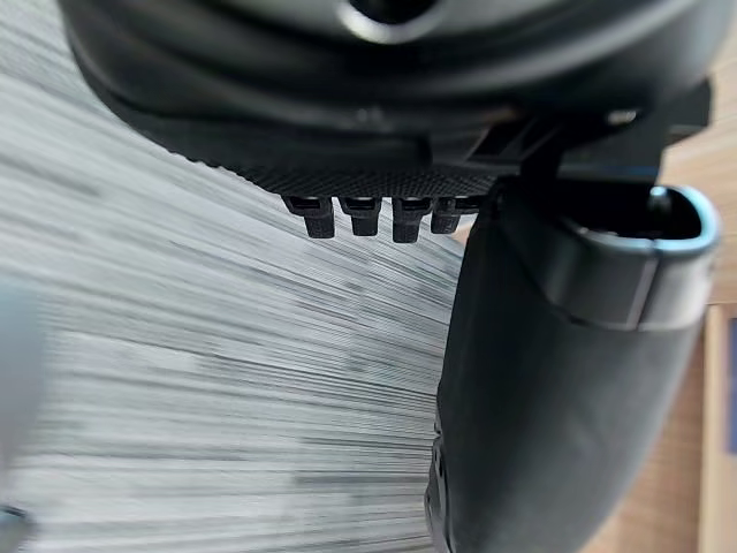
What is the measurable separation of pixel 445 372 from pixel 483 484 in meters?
0.020

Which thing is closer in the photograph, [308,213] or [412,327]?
[308,213]

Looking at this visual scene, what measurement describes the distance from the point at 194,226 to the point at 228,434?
1.129 feet

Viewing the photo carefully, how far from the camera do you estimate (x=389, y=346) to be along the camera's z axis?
2.546 feet

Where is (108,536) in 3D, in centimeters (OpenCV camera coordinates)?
(-38.0, 33.6, 46.7)

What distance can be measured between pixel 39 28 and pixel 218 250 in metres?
0.367

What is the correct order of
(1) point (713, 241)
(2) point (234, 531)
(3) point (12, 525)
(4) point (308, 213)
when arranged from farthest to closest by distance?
(2) point (234, 531) → (3) point (12, 525) → (4) point (308, 213) → (1) point (713, 241)

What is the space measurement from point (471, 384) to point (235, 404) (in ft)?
1.998

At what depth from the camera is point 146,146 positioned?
51.9 cm

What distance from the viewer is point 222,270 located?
575mm

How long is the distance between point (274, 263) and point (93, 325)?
0.271 m

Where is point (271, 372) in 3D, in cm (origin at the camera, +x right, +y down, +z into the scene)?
(-20.3, 14.3, 61.7)

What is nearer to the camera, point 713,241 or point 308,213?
point 713,241

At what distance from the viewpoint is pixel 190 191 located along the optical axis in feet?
1.809

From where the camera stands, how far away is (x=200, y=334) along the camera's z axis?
55.0cm

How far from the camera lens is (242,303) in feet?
1.936

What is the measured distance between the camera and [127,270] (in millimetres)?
497

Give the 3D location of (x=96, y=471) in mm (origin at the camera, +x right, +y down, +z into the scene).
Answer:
(-393, 244, 466)

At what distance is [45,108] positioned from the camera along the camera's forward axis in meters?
0.449

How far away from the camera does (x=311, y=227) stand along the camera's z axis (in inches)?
6.03

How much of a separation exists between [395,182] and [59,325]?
0.578 metres

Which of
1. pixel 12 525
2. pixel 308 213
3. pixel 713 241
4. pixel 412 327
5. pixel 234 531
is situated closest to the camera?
pixel 713 241

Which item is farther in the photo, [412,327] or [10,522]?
[412,327]
